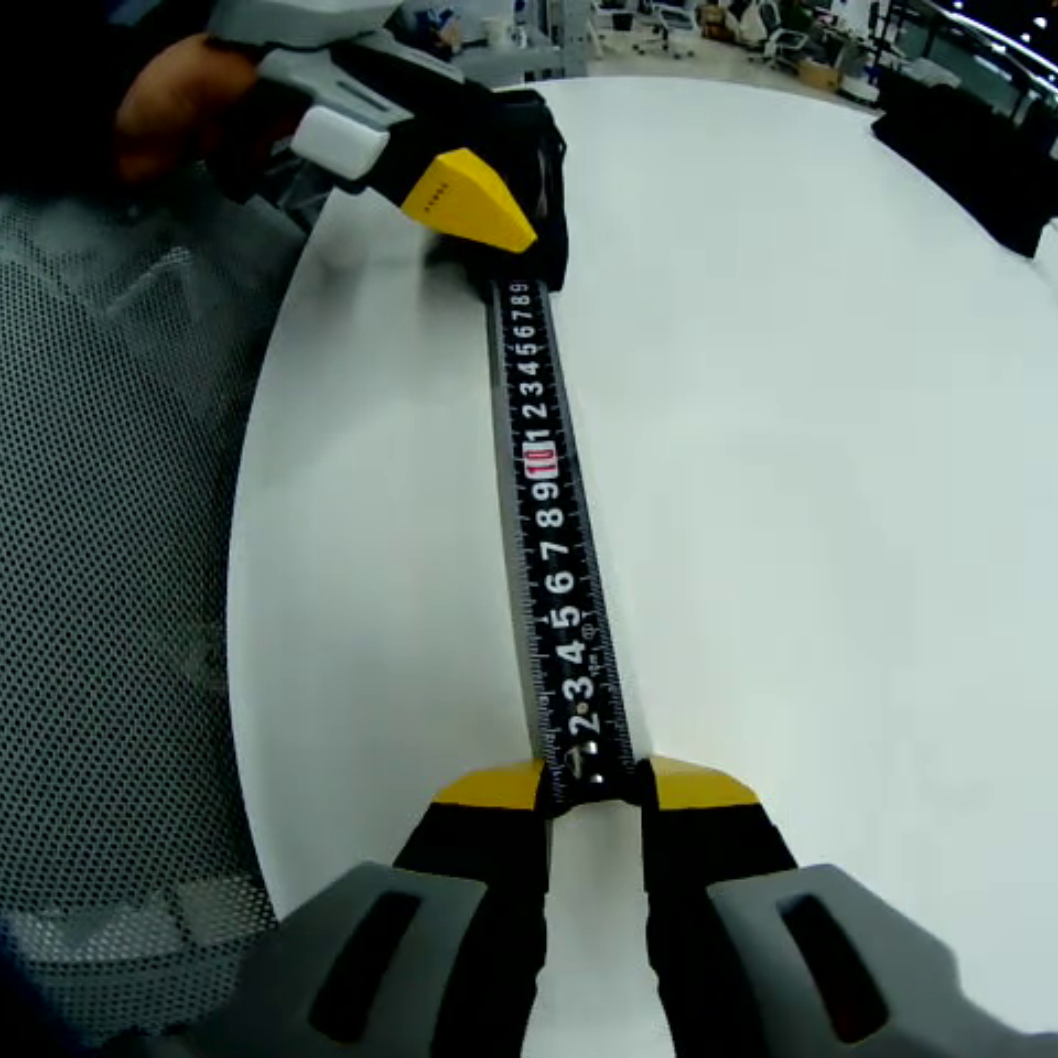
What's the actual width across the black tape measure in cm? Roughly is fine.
Approximately 2 cm
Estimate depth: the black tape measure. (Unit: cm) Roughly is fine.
Approximately 12 cm
